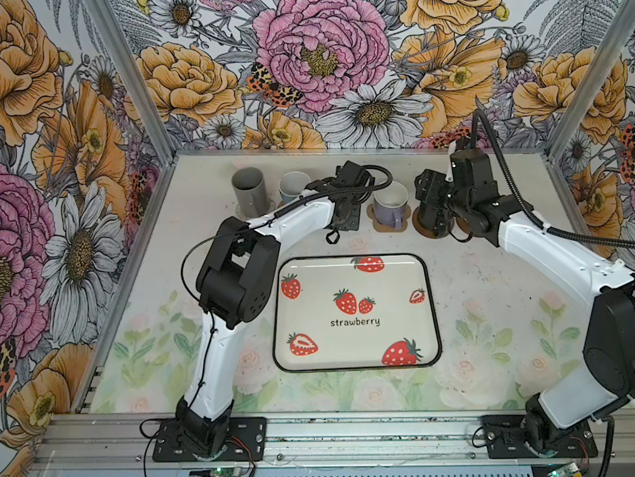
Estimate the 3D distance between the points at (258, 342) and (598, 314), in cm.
64.9
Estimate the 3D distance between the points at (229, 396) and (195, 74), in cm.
79.9
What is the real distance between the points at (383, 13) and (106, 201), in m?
0.798
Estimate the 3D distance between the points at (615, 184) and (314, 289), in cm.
79.1
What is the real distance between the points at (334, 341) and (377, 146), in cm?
63.0
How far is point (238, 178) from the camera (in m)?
1.021
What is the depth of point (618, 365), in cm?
46.1
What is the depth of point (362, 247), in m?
1.031
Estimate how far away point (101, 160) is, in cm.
94.8
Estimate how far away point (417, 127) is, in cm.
122.5
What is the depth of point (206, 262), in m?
0.580
